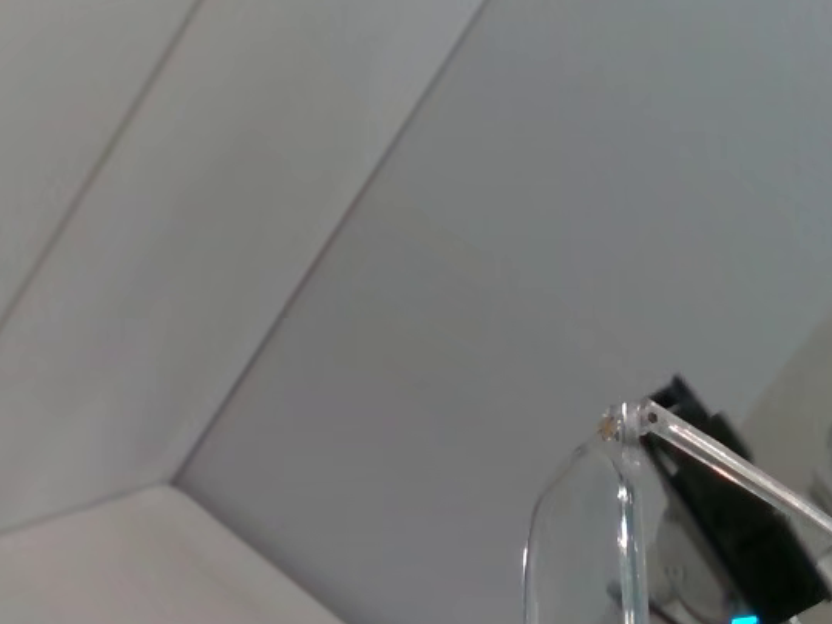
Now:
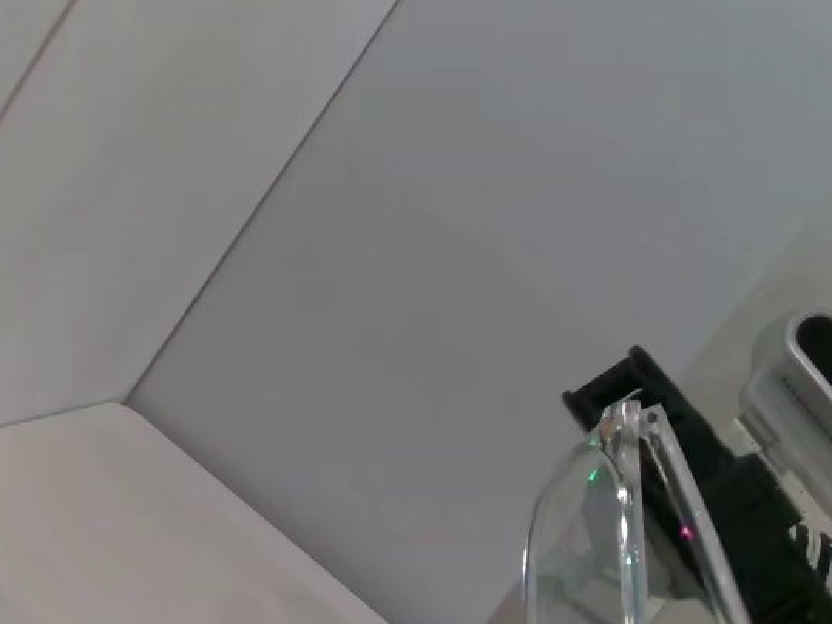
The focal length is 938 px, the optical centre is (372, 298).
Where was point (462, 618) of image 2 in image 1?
out of view
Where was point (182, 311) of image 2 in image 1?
[226, 391]
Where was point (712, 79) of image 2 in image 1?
[739, 149]
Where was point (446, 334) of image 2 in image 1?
[486, 407]
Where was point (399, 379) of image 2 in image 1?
[440, 453]
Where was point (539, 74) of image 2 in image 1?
[567, 150]
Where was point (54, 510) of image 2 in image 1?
[108, 600]
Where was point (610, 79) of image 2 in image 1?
[637, 152]
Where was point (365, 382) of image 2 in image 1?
[407, 457]
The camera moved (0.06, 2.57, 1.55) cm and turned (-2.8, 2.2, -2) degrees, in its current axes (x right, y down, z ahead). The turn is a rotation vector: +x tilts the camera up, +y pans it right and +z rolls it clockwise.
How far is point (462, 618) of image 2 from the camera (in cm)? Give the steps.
Same point in image 1: out of view, so can't triangulate
Depth by eye ≈ 79.5 cm
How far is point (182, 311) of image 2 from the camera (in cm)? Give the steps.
Same point in image 1: (226, 391)
Lens distortion: small
With the camera's turn undone = (226, 391) rotated by (2.8, -2.2, 2) degrees = (187, 340)
Shift in y = 340 − 311 = 29 px
Pixels from centre = 340 − 298 = 42 px
Depth = (focal length × move down − pixels from centre × move ahead) ÷ shift = (938 × 2.57 − 42 × 1.55) ÷ 29 = (2410.66 − 65.1) ÷ 29 = 2345.56 ÷ 29 = 80.9 cm
